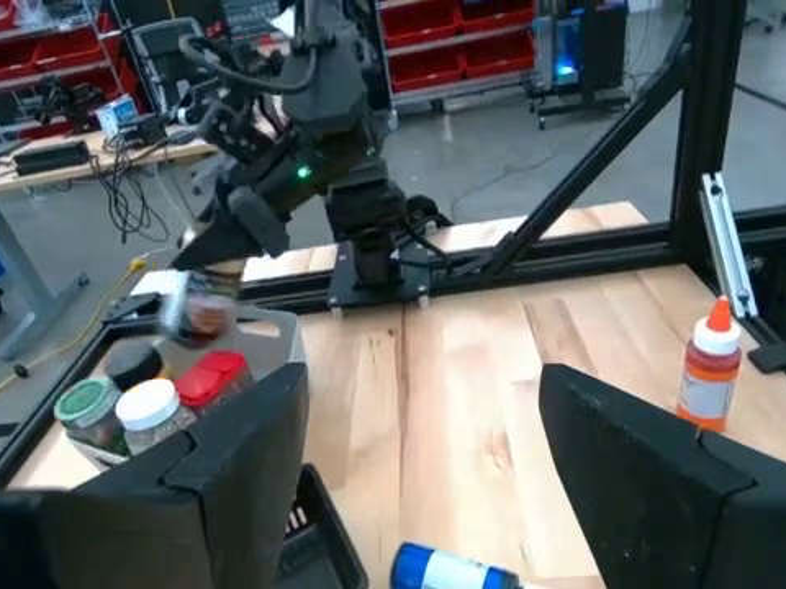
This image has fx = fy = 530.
### If the orange-capped bottle near (711, 354) rolls and bumps the white lid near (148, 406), does the white lid get pushed right or left as the camera sees it?
Left.

### If the wrist camera were aimed at the white lid, which way should it pan to aim at the orange-capped bottle near (711, 354), right or left?
Right.

